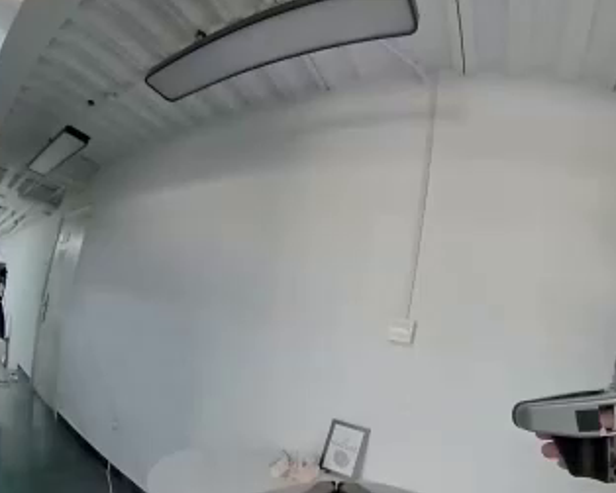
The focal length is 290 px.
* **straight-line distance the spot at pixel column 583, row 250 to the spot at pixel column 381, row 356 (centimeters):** 87.5
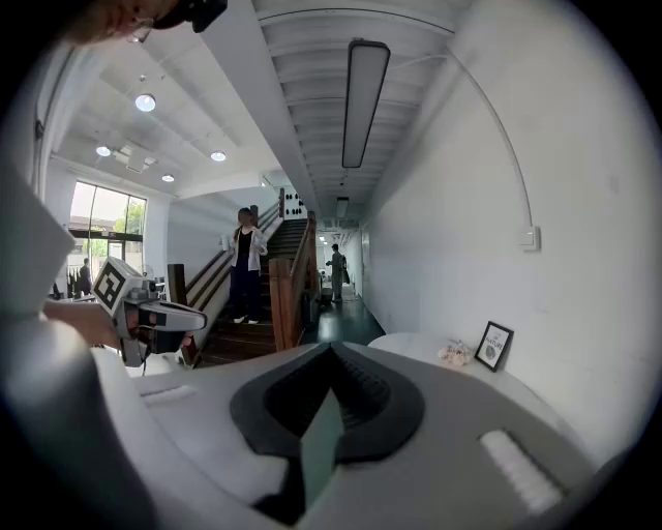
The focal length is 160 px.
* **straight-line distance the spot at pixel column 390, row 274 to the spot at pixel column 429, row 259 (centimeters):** 103.9
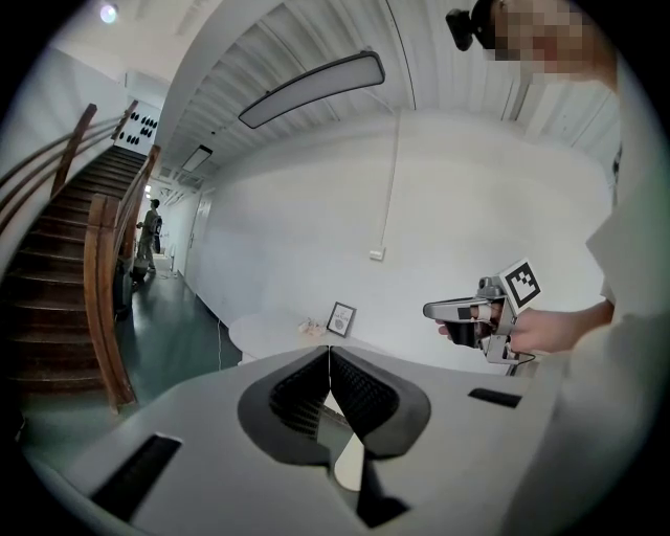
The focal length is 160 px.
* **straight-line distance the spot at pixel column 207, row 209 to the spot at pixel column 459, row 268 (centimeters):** 391.0
